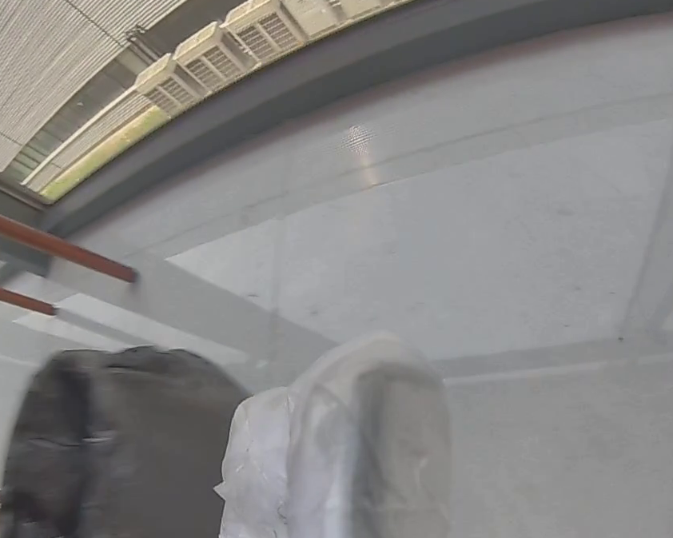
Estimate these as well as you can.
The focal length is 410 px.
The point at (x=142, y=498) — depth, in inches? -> The point at (x=142, y=498) sits about 8.0 in away.
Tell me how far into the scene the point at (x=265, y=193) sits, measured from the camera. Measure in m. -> 0.589 m.
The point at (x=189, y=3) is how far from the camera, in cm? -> 53.2 cm or so.
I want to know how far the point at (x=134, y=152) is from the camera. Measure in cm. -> 77.4 cm from the camera.
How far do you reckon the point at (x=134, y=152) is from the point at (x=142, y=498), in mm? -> About 731 mm, straight-line.
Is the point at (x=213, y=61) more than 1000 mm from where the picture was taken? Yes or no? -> No.
